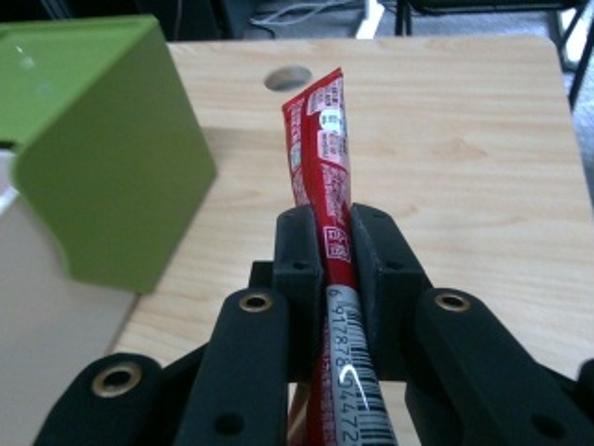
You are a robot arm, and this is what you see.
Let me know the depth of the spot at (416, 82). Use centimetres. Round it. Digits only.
38
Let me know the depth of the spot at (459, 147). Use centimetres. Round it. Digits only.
31
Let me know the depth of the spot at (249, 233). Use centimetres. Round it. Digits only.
29
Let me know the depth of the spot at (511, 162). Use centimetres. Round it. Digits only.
29
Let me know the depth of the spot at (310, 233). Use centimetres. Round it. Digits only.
9
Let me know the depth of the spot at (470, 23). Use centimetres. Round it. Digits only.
160
